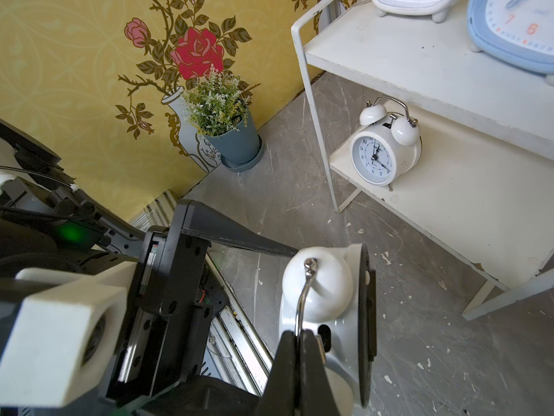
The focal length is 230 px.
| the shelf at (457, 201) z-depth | 295 millimeters |
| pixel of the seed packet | no seed packet visible |
